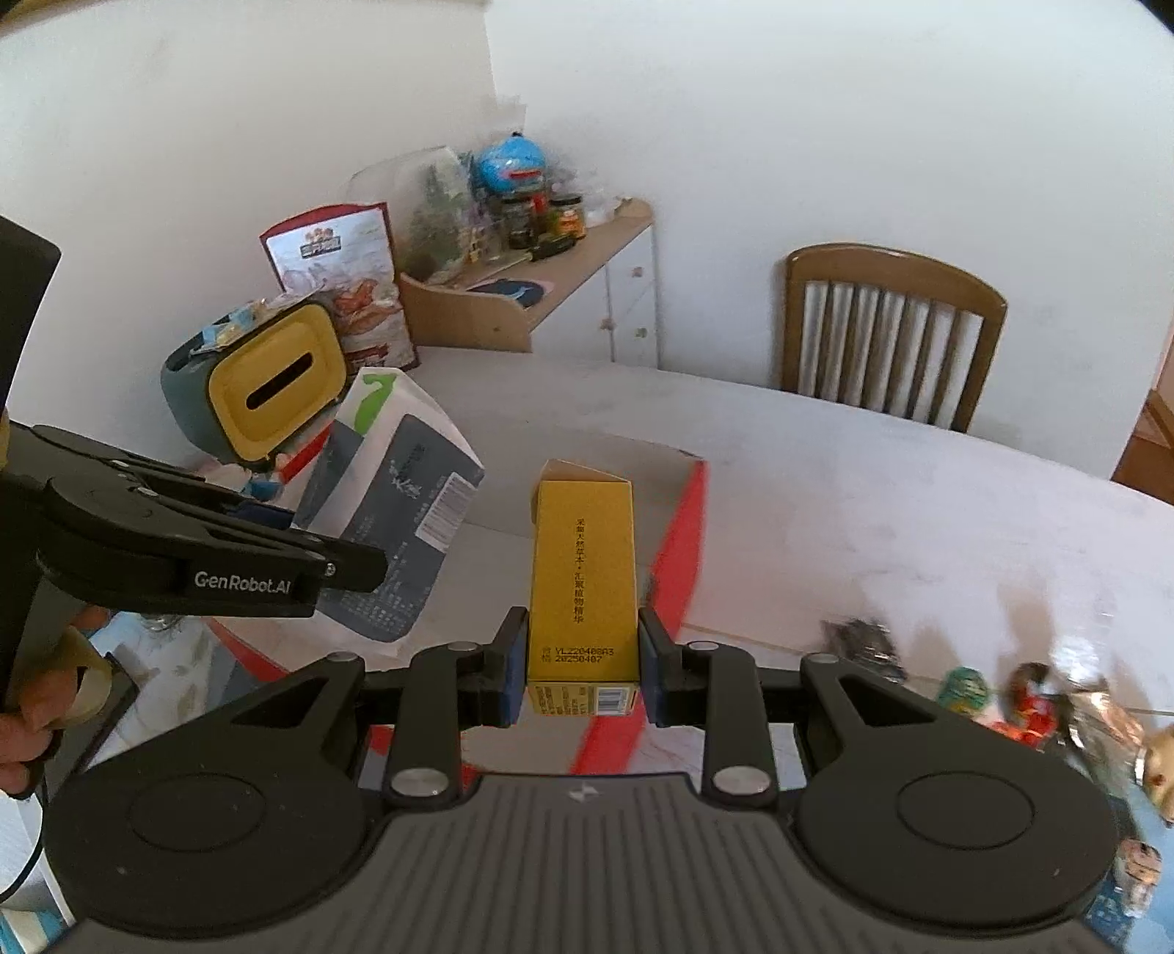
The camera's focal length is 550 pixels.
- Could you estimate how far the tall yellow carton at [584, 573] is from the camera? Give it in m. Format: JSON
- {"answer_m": 0.139}
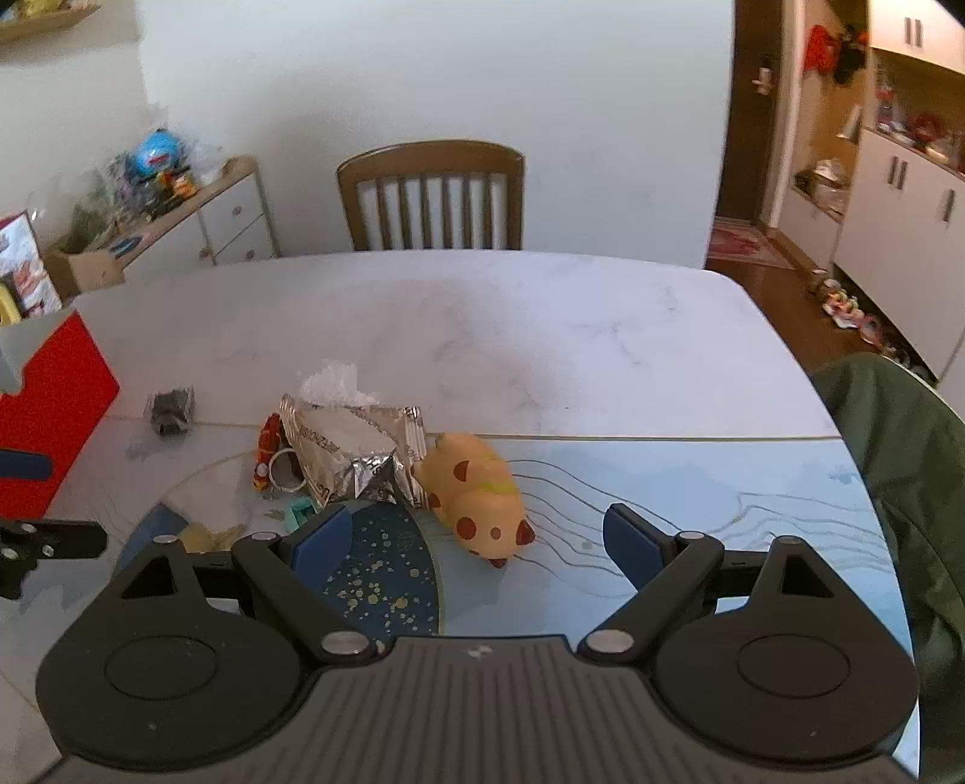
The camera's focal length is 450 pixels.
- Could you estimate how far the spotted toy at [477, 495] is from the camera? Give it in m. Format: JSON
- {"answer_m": 0.220}
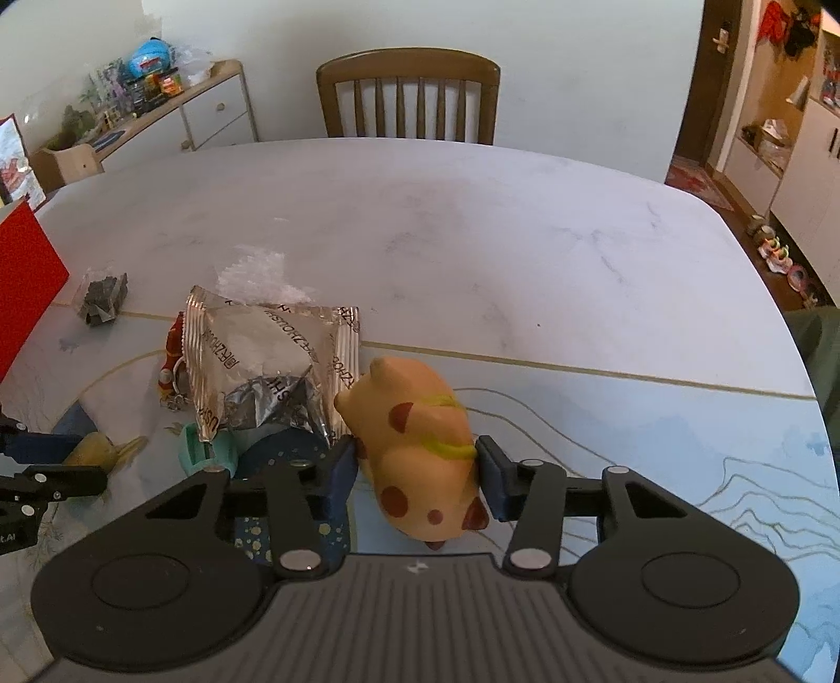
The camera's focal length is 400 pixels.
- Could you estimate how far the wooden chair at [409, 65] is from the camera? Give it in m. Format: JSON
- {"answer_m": 0.729}
